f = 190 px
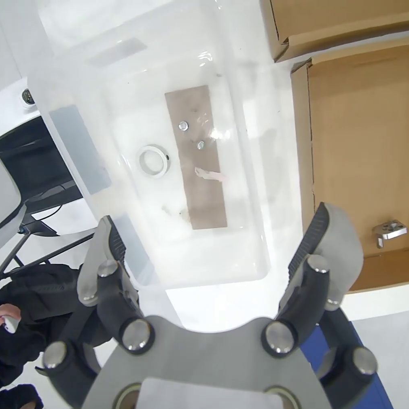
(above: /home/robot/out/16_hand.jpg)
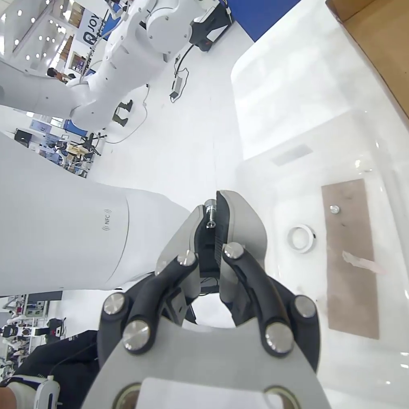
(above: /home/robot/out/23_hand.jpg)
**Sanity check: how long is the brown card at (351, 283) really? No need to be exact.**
9 in

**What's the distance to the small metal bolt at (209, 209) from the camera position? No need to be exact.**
5 in

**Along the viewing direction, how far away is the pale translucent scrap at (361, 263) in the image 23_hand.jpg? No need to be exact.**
10 in

